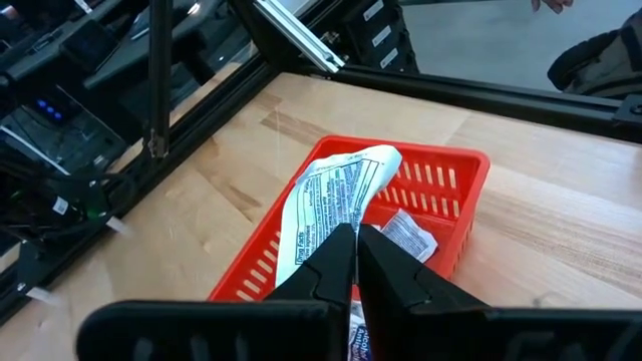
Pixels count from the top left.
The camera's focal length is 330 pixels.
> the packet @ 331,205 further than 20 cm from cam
No
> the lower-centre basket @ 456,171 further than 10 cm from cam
Yes
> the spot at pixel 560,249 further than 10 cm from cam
Yes
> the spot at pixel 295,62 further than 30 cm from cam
Yes
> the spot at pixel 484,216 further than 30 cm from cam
No
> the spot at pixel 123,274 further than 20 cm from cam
Yes
